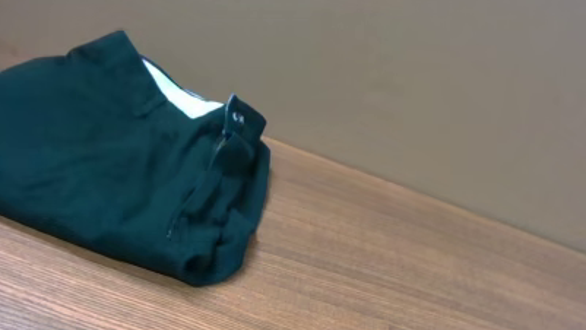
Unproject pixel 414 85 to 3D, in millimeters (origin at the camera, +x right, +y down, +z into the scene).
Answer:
(145, -94, 571)

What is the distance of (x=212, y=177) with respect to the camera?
0.394 metres

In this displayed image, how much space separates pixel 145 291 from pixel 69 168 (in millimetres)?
116

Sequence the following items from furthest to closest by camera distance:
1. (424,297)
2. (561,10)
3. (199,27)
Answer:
(199,27), (561,10), (424,297)

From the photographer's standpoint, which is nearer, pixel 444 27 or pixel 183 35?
pixel 444 27

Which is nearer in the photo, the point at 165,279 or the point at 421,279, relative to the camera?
the point at 165,279

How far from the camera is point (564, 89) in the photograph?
54.5cm

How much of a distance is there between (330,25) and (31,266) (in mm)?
394

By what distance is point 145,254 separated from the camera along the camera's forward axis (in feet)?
1.102

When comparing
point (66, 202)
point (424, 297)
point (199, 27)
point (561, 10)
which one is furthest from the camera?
point (199, 27)

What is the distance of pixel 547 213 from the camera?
2.033ft

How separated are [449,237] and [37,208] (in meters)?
0.424

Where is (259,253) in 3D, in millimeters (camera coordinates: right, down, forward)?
(-29, 77, 411)

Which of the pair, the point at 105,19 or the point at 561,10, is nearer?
the point at 561,10

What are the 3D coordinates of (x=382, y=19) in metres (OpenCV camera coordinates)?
(0.101, -0.163, 0.544)

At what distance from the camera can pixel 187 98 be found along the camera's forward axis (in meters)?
0.533

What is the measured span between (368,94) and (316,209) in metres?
0.168

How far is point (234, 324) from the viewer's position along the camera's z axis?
0.330 metres

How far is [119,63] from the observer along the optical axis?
513 mm

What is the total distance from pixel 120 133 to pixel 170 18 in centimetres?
19.5

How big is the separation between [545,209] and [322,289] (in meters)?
0.388

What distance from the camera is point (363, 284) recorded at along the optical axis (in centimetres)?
41.8

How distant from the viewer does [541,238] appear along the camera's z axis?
0.631m
